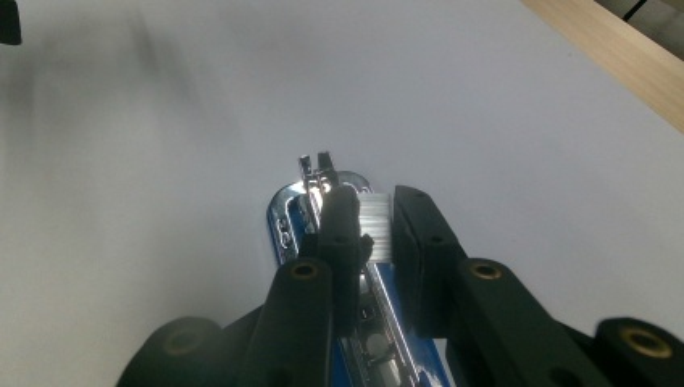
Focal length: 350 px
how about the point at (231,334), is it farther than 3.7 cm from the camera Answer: Yes
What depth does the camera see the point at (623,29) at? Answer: 31.3 cm
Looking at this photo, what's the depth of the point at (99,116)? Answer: 22.7 cm
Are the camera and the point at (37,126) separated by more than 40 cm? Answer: No
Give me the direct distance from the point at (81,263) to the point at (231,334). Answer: 15.6 cm
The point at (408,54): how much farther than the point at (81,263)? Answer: 9.0 cm
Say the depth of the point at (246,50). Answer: 26.5 cm
